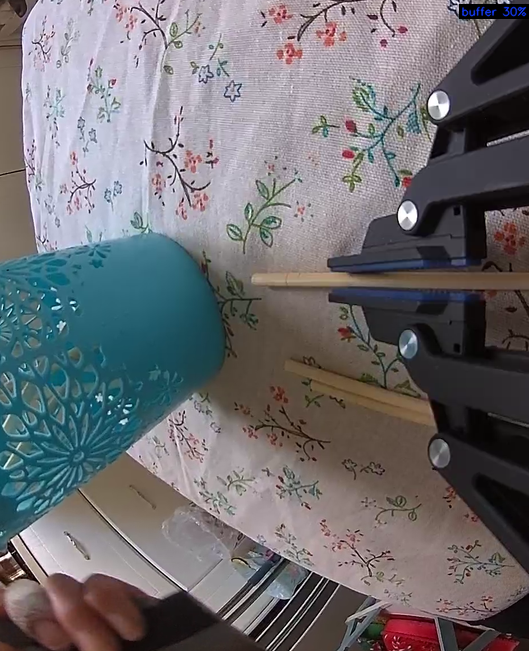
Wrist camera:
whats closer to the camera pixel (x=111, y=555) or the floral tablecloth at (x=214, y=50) floral tablecloth at (x=214, y=50)
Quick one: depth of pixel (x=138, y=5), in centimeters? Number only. 12.2
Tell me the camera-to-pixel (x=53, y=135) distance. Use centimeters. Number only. 21.9
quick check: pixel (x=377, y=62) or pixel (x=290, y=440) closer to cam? pixel (x=377, y=62)
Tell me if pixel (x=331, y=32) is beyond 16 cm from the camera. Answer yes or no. No
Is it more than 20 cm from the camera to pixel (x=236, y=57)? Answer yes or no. No
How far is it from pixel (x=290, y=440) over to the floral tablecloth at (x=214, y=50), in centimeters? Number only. 20.2
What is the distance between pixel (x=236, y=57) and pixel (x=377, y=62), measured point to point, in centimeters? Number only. 6.2
